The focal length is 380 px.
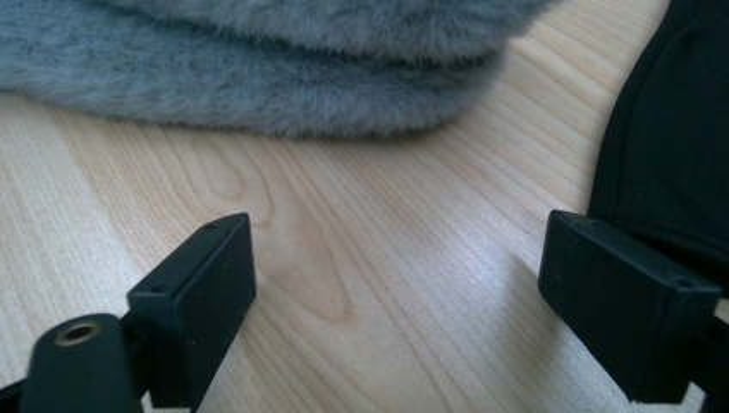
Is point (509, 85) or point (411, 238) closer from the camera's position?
point (411, 238)

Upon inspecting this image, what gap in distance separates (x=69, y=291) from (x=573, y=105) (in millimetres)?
170

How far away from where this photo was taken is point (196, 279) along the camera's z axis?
61 mm

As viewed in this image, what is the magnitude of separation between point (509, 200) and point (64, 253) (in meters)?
0.13

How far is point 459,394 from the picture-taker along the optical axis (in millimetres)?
89

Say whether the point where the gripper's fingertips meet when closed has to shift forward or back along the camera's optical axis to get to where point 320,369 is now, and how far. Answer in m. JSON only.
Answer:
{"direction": "back", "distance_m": 0.021}

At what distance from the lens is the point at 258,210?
0.373 feet

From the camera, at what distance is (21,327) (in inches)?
3.81

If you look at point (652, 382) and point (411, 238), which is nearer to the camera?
point (652, 382)

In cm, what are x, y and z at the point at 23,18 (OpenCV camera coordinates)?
(-10.5, -5.8, 11.5)

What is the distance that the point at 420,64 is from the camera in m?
0.11

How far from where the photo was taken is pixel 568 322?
8.0 centimetres

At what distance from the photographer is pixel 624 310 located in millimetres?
65

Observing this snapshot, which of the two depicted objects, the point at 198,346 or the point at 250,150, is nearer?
the point at 198,346

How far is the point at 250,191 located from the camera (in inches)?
4.60

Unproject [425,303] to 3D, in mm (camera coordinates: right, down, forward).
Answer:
(16, 26, 100)

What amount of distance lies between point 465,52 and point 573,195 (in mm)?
56

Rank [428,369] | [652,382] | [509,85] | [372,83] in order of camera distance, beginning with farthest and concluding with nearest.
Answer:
[509,85] > [372,83] > [428,369] > [652,382]

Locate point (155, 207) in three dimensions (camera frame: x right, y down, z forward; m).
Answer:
(-0.064, 0.000, 0.114)

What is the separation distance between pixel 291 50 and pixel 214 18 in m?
0.02

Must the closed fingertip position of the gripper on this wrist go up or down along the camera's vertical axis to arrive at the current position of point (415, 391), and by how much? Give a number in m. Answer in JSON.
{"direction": "down", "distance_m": 0.038}

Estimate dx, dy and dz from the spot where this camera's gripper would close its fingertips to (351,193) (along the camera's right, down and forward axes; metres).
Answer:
(-0.013, -0.010, 0.004)

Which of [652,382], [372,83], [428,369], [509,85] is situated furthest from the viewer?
[509,85]

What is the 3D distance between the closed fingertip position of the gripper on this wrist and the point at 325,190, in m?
0.02

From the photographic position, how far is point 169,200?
11.6 cm

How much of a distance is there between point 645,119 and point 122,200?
0.17m

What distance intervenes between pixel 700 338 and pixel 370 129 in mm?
92
